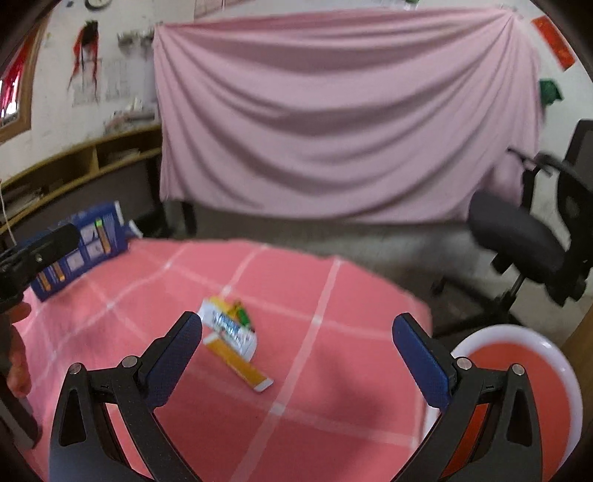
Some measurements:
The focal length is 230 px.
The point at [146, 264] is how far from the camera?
26.6 cm
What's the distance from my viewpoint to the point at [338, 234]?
110.0 cm
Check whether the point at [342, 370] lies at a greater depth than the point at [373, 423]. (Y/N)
Y
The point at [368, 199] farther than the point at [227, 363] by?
72.2 cm
